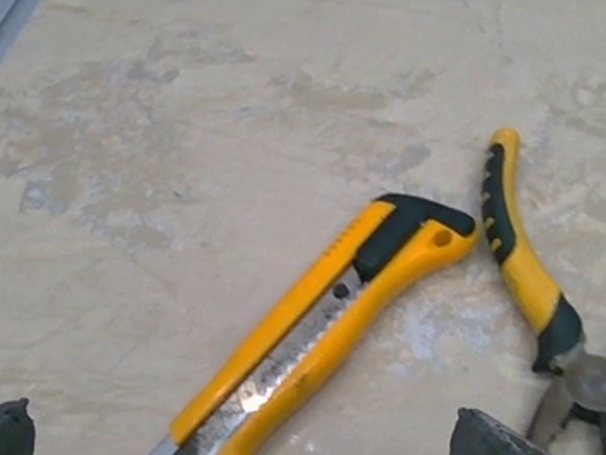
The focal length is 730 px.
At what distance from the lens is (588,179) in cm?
27.9

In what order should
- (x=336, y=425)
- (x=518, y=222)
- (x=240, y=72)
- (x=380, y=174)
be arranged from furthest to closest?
(x=240, y=72) > (x=380, y=174) > (x=518, y=222) > (x=336, y=425)

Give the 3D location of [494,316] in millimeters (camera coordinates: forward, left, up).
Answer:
(248, -65, -30)

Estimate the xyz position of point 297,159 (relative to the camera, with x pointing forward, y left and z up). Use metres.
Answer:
(0.299, 0.003, 0.027)

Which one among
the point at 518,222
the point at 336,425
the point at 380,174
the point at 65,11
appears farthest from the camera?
the point at 65,11

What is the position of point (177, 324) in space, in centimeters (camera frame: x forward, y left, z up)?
(25.8, 4.5, -3.5)

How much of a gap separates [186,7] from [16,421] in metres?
0.272

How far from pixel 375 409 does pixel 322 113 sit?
134 mm

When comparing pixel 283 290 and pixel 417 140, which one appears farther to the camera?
pixel 417 140

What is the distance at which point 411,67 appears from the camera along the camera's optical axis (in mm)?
323

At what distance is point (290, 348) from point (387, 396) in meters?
0.035

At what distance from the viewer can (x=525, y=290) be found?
0.241 metres

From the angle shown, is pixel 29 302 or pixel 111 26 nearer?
pixel 29 302

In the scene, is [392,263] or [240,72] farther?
[240,72]

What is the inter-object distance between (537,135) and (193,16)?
172 millimetres

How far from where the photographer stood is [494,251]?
0.253 metres

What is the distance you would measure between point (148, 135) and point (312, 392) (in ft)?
0.464

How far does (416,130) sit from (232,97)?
81mm

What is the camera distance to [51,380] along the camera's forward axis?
250 millimetres

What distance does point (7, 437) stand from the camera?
0.417 feet

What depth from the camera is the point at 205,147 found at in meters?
0.308

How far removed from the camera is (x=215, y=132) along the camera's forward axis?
1.027ft

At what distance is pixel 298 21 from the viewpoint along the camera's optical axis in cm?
35.0
